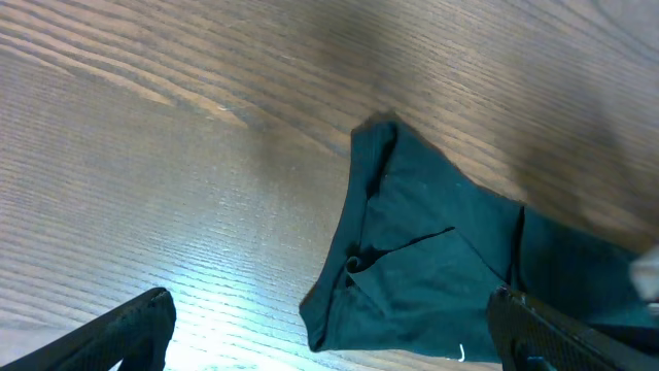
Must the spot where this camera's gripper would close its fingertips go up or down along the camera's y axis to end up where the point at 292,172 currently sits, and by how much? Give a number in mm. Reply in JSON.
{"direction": "up", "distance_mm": 45}

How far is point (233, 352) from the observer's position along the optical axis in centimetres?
26.3

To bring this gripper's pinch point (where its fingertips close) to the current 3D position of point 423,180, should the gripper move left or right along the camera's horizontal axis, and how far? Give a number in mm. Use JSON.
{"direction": "right", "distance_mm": 83}

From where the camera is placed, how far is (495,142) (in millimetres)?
316

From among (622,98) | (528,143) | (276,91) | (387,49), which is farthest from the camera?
(622,98)

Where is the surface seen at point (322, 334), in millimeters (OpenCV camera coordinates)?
(-8, 123, 276)

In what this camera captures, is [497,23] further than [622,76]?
No

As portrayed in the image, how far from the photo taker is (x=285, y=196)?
0.910ft

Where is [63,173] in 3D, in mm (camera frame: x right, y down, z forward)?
(-202, -9, 248)

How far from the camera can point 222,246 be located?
10.48 inches

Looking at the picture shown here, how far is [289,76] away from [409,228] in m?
0.167

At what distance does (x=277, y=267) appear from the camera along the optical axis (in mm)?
273

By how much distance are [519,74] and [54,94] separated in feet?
1.320

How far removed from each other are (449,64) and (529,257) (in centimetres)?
19.8

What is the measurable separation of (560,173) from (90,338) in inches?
15.01

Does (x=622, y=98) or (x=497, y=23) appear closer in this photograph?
(x=497, y=23)

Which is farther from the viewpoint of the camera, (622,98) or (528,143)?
(622,98)

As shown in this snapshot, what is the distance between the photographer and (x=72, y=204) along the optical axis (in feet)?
0.814

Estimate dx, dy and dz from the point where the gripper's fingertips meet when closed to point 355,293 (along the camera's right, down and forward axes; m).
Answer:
(0.021, 0.057, 0.188)

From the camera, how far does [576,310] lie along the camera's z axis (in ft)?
1.057

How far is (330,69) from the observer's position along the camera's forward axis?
11.43 inches

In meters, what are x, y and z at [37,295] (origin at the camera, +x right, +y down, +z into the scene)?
(-0.215, 0.079, 0.241)

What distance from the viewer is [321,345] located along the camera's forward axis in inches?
10.84

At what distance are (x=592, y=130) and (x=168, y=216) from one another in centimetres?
40.9

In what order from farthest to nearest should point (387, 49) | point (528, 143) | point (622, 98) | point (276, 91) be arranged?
point (622, 98)
point (528, 143)
point (387, 49)
point (276, 91)

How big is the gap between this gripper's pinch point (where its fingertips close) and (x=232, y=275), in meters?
0.192

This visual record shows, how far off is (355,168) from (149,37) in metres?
0.197
